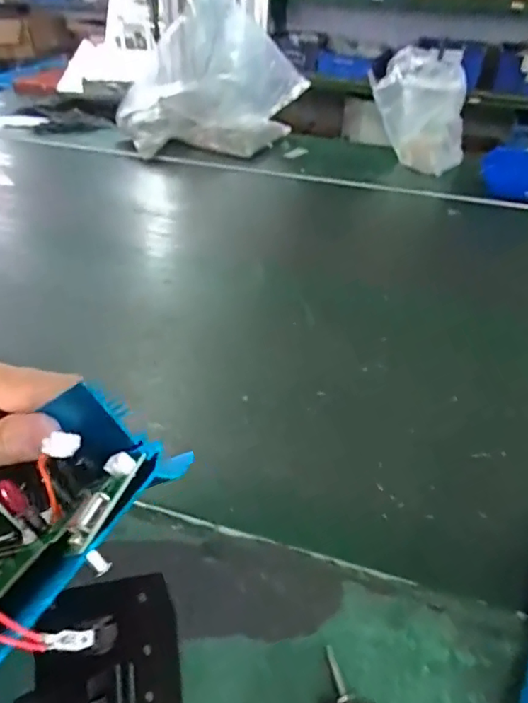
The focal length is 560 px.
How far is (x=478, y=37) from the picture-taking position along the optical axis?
2.295 meters

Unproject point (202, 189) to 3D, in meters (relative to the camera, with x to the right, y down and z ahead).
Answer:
(-0.119, -0.315, 1.083)

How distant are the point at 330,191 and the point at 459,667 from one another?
2.793ft

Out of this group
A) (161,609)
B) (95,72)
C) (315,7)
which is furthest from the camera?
(315,7)

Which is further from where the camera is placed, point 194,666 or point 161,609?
point 194,666

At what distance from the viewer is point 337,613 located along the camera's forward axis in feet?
1.210

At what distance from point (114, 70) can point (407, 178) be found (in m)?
0.809

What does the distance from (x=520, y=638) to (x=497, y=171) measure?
847mm

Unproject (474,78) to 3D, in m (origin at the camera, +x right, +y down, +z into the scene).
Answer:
(0.895, -1.163, 2.363)

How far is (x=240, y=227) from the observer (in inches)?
41.56

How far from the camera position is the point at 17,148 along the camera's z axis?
47.57 inches

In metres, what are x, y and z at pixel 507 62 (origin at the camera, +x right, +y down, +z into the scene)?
(1.000, -1.186, 2.279)

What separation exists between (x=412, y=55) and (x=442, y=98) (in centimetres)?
10.0

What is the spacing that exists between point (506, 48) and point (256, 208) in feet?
6.096

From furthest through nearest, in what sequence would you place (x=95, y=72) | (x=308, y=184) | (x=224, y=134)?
(x=95, y=72) > (x=224, y=134) > (x=308, y=184)

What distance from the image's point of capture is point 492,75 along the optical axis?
7.421ft

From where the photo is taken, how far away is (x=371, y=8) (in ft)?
7.790

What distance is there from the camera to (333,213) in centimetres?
103.2

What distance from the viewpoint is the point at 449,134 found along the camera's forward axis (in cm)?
105.6

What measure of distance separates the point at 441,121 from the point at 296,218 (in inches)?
12.50

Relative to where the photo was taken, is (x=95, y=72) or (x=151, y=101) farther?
(x=95, y=72)

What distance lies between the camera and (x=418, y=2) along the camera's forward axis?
2.292m

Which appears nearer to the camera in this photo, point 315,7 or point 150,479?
point 150,479
